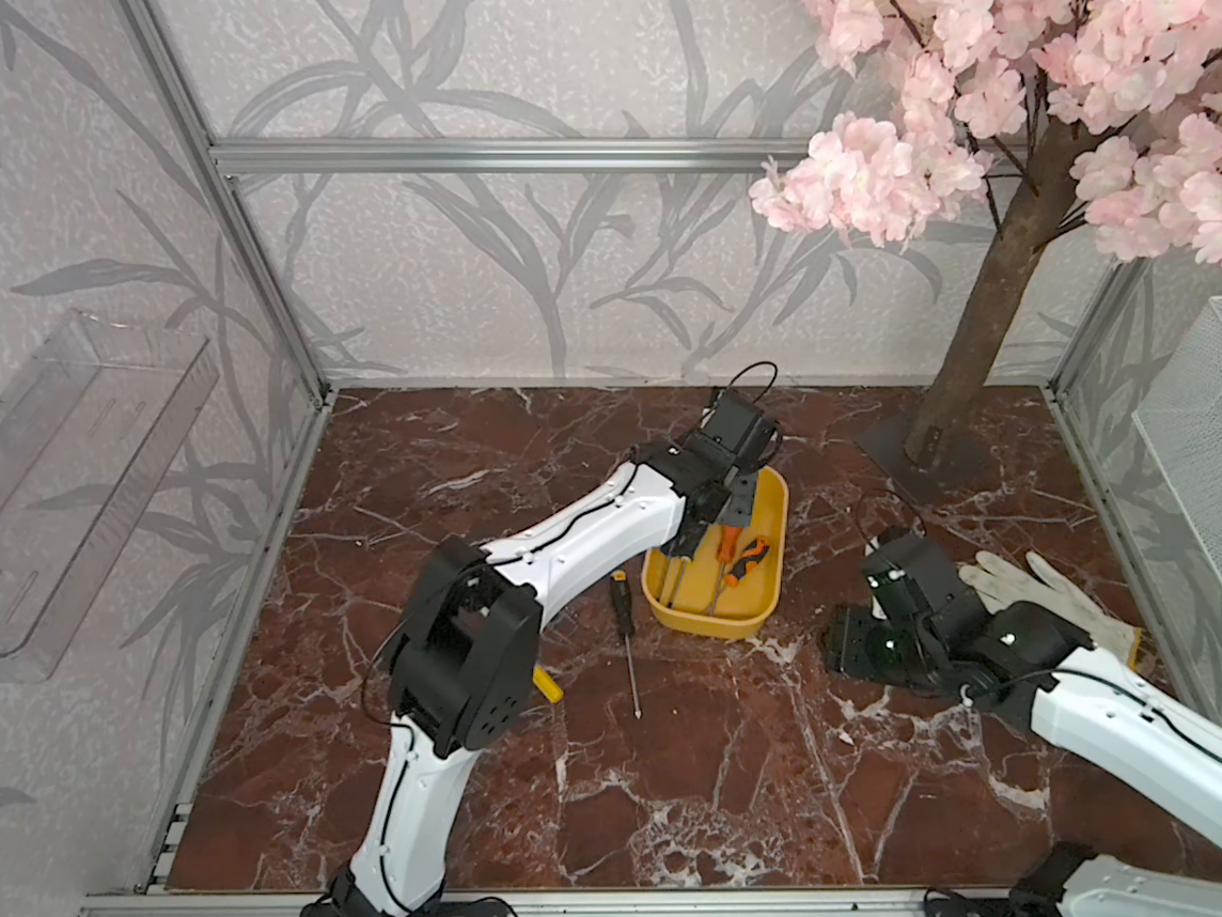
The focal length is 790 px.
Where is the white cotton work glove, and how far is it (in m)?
(996, 584), 0.998 m
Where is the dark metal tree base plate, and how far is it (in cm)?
(973, 467), 112.6 cm
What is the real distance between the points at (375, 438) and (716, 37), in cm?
71.6
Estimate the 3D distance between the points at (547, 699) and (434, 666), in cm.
38.0
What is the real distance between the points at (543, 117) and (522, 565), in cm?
62.4
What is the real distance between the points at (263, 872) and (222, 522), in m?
0.444
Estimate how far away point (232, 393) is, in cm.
106.0
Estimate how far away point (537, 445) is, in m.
1.154
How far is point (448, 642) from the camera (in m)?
0.559
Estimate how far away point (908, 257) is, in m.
1.109
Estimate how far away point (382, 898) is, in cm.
62.4
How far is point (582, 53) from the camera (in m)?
0.892
